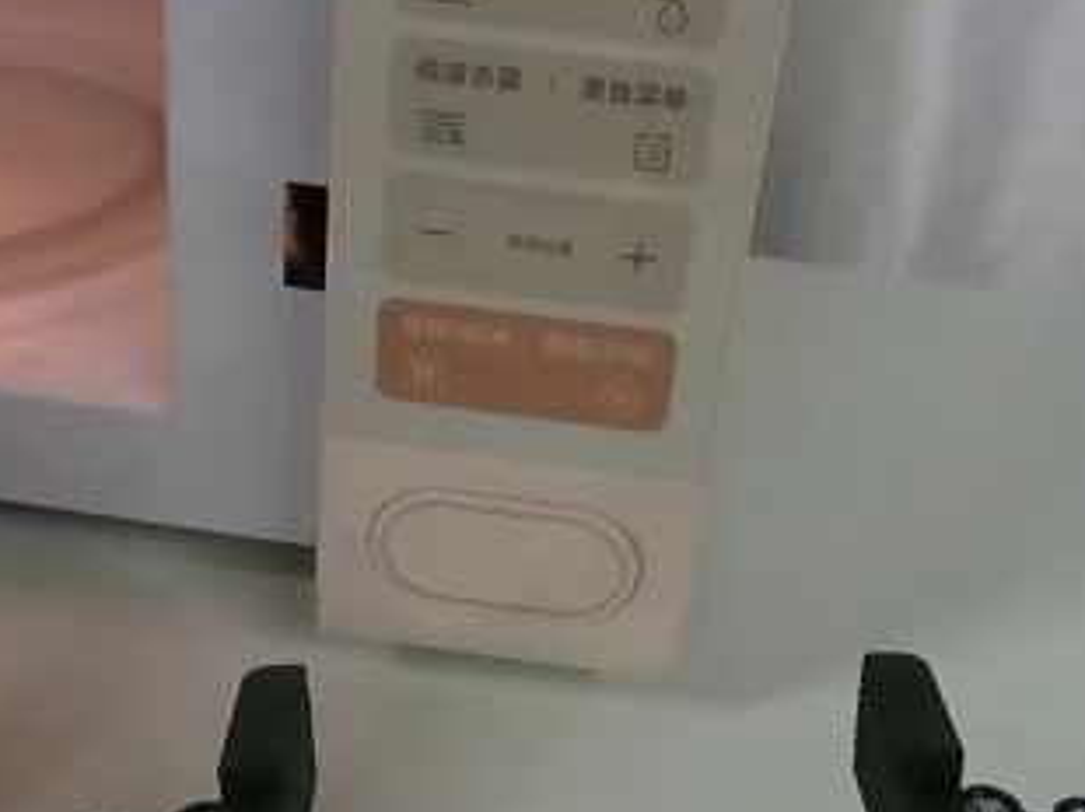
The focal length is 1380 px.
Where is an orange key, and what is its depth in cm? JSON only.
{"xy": [505, 372], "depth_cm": 27.4}
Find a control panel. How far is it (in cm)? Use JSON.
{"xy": [575, 26], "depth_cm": 24.4}
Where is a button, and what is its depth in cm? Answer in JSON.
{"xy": [505, 554], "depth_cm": 29.2}
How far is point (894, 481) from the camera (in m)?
0.408
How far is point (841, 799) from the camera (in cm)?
29.4
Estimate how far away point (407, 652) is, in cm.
32.2
